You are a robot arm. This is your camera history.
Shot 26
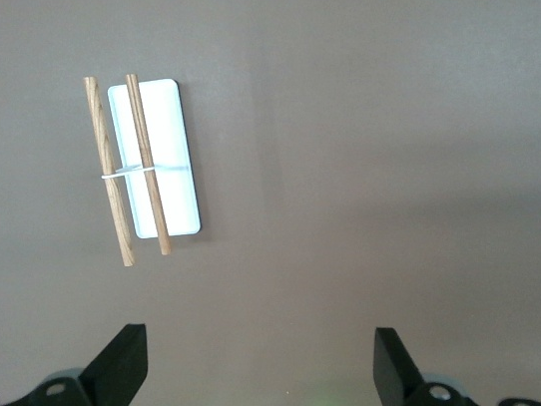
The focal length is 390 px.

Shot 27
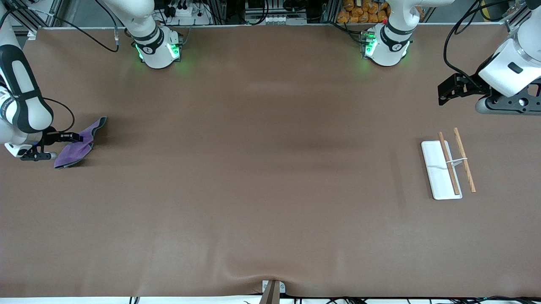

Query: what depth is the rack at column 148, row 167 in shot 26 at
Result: 20.2 inches.
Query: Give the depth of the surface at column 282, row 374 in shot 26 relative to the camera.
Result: 27.0 inches.
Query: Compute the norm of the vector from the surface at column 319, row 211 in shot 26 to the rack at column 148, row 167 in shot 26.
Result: 10.3 inches.
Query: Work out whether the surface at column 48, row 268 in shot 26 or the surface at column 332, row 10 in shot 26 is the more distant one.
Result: The surface at column 48, row 268 in shot 26.
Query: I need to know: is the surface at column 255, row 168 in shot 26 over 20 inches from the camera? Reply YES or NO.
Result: YES.
